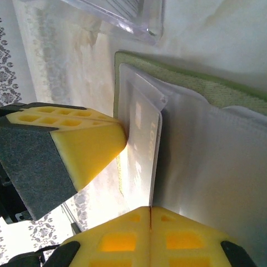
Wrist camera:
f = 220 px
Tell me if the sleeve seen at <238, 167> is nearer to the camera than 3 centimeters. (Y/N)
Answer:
N
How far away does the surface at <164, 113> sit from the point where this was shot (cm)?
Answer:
8.9 centimeters
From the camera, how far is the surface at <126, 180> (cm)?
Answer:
15.2 centimeters
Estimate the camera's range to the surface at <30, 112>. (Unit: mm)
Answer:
134 millimeters
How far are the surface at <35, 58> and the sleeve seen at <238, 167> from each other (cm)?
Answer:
47.2 centimeters
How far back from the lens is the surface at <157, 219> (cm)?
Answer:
7.8 centimeters
